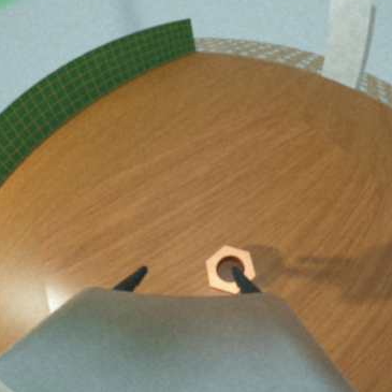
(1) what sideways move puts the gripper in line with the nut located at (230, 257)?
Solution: Roughly 3.5 centimeters right for the nut located at (230, 257).
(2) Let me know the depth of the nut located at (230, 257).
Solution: I'd say 16.5 centimeters.
